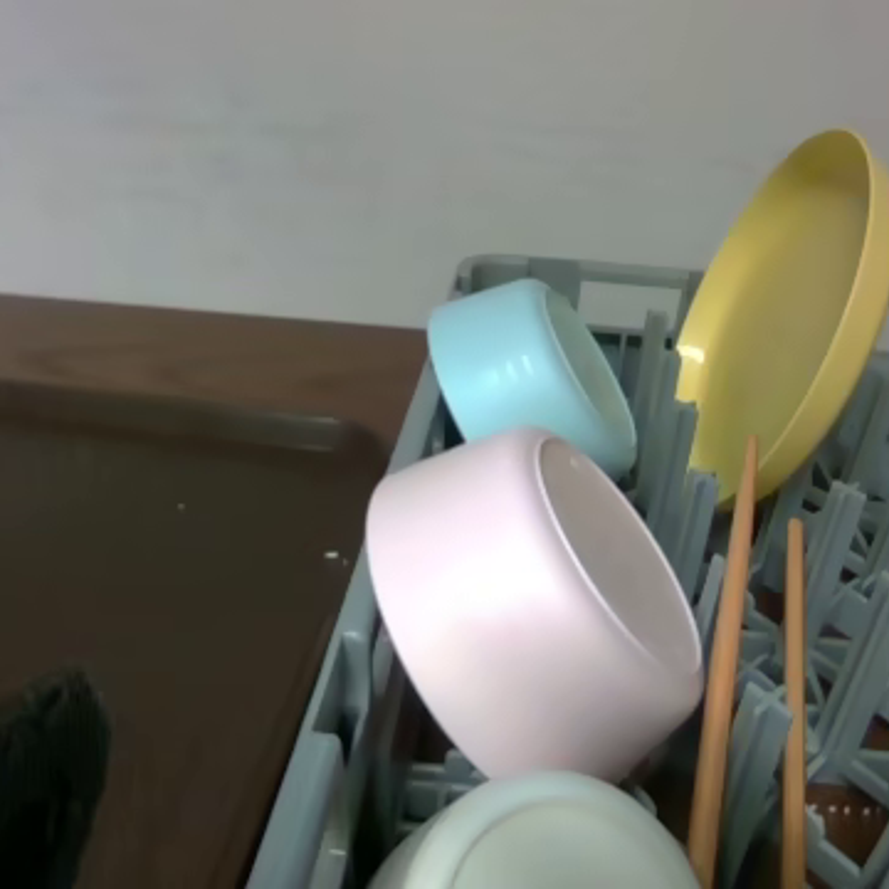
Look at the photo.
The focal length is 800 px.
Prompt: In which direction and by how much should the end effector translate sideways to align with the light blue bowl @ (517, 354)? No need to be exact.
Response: Best guess: 1 centimeter right.

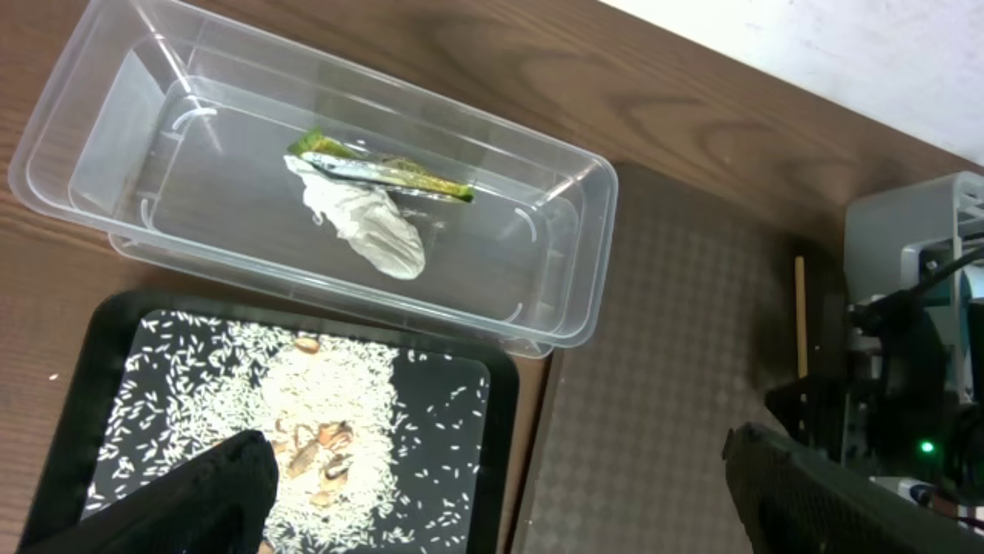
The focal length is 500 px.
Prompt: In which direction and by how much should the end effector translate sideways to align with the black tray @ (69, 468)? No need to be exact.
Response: Best guess: 26 centimeters left.

